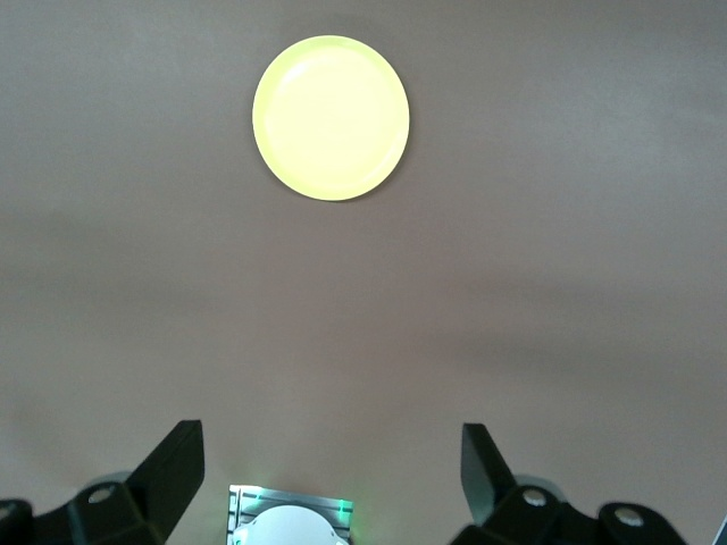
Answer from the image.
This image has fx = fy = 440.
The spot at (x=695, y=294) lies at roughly 58 centimeters from the camera.
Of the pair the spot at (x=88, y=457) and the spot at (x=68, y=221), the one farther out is the spot at (x=88, y=457).
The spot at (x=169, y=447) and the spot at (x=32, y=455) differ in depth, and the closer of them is the spot at (x=169, y=447).
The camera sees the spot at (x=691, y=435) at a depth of 64 centimeters.
